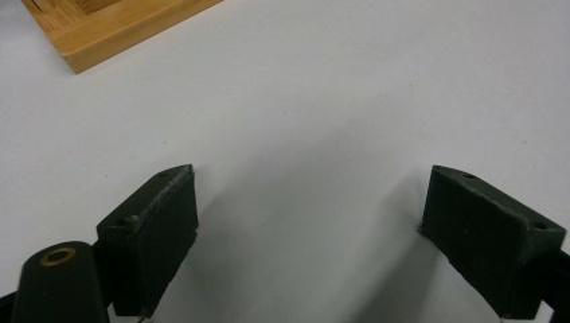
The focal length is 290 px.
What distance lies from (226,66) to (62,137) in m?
0.076

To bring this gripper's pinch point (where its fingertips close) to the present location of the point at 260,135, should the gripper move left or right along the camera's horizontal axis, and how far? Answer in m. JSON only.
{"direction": "left", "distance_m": 0.020}

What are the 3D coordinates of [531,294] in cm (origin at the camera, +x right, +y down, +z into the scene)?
(5.4, 2.9, 6.3)

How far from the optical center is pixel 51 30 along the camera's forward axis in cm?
13.5

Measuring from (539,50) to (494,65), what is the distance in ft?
0.092

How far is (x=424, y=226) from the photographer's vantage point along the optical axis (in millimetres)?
103

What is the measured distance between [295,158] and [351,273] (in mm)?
47

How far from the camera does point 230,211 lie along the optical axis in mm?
106

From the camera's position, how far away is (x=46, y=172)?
112 mm

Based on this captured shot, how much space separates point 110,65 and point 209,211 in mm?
91

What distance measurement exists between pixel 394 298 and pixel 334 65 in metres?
0.102

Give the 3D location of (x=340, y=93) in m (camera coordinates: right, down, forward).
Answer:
(0.026, -0.031, 0.132)

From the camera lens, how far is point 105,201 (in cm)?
10.7

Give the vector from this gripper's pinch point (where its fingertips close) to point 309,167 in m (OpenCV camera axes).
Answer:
(0.000, -0.004, 0.002)

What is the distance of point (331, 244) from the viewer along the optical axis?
0.333 ft

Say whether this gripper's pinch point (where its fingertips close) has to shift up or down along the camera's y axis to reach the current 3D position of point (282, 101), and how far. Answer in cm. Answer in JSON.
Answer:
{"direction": "up", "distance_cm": 3.3}

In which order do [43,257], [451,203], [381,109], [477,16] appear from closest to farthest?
[43,257] → [451,203] → [381,109] → [477,16]

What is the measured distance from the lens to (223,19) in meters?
0.154

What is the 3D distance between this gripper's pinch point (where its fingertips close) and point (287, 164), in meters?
0.011

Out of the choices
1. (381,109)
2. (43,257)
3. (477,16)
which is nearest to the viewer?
(43,257)

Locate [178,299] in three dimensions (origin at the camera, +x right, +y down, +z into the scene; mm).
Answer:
(-34, 44, 93)

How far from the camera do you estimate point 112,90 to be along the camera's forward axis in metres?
0.131

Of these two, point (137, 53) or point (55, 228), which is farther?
point (137, 53)

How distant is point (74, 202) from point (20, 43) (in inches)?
3.88

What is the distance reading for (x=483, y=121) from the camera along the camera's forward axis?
126mm

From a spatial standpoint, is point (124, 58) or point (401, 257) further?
point (124, 58)
